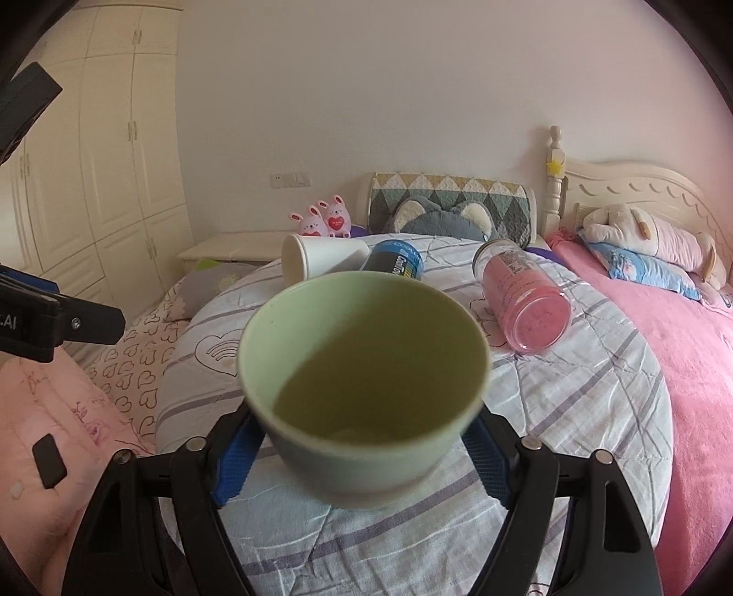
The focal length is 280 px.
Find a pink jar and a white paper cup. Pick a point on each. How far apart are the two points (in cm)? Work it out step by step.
Pink jar: pixel (533, 311), depth ≈ 20.0 cm
White paper cup: pixel (309, 257), depth ≈ 28.6 cm
Gap across the image ≈ 20.2 cm
Depth gap = 28.6 - 20.0 = 8.6 cm
Distance = √(gap across the image² + depth gap²) = √(20.2² + 8.6²) = 22.0 cm
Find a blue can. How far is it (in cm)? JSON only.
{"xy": [398, 257], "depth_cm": 26.3}
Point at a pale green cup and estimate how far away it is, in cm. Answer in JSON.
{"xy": [365, 371], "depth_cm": 13.5}
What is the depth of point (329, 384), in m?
0.135
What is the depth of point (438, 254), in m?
0.433
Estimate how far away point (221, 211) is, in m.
1.652
